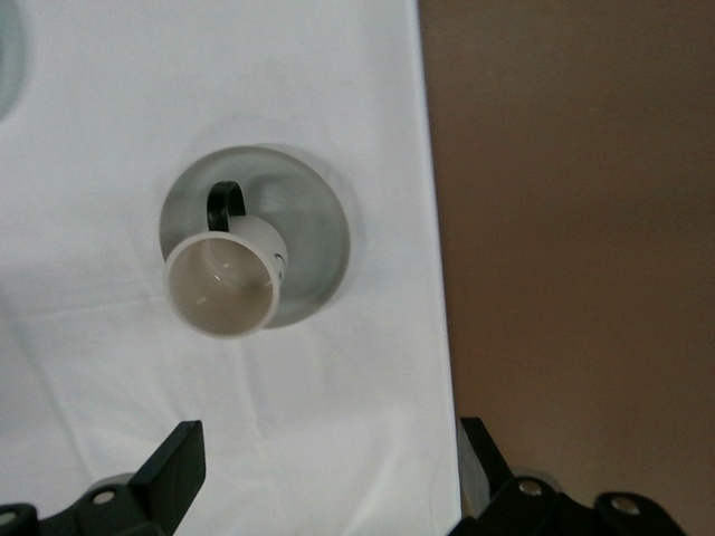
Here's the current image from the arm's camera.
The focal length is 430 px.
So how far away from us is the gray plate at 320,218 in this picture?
422 mm
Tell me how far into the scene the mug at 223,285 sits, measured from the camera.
441 mm
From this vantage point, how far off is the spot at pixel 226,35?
369 mm
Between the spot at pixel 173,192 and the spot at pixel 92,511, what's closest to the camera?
the spot at pixel 92,511
